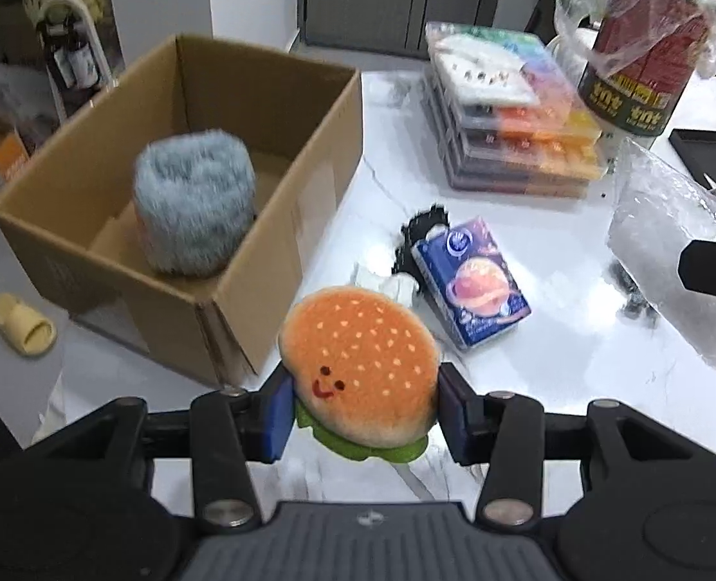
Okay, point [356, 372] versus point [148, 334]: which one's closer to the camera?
point [356, 372]
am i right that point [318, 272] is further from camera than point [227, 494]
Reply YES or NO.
YES.
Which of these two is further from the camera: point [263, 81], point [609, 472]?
point [263, 81]
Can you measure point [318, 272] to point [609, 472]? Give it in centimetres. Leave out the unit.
26.9
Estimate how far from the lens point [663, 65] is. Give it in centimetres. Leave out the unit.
31.1
